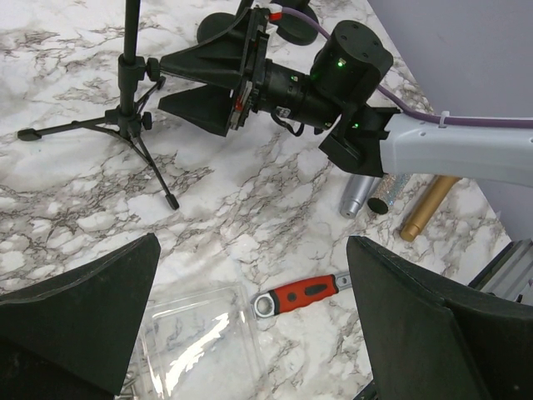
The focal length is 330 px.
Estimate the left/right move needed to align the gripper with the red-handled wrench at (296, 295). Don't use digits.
right by five centimetres

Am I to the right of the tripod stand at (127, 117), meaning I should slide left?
yes

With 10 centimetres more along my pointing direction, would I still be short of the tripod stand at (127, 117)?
yes

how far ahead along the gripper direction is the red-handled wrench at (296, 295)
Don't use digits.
eleven centimetres

